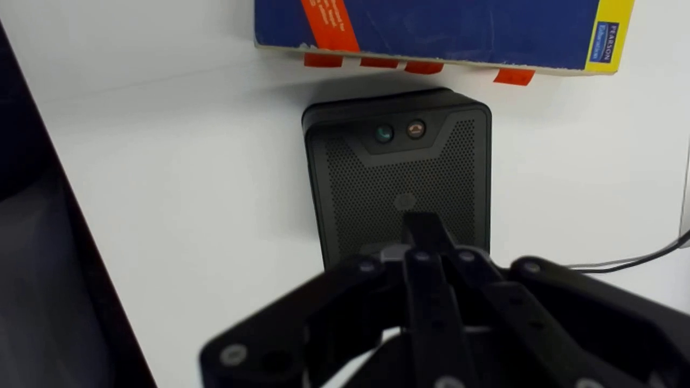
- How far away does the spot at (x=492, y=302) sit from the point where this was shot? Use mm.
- Approx. 97mm.
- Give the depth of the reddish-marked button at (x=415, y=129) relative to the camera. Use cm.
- Approx. 24.4cm.
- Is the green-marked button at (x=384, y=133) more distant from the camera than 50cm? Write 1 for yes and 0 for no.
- 0
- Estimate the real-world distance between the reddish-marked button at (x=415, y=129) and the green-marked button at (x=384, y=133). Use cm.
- Approx. 1.9cm.
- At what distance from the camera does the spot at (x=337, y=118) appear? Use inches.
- Approx. 9.5in.
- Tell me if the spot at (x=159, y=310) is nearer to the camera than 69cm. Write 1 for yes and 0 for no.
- 1
